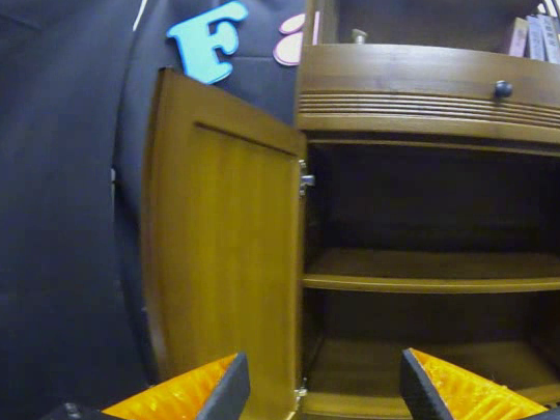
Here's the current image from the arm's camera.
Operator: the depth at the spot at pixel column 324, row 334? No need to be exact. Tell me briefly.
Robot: Looks like 765 mm.
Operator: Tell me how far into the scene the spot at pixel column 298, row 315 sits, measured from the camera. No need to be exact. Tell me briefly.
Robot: Roughly 438 mm from the viewpoint.
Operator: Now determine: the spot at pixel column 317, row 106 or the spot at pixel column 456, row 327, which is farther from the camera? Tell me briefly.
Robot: I think the spot at pixel column 456, row 327.
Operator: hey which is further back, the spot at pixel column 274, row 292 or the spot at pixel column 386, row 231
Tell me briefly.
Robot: The spot at pixel column 386, row 231, by depth.
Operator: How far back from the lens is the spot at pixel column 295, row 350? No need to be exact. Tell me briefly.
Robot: The camera is 437 mm from the spot at pixel column 295, row 350.
